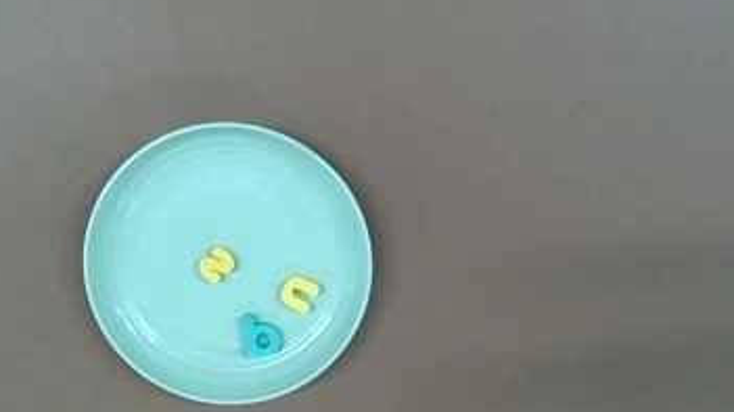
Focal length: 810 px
The physical width of the blue plate at column 208, row 321 comes out to 0.20 m.
From the lens, the blue plate at column 208, row 321 is about 0.59 m away.
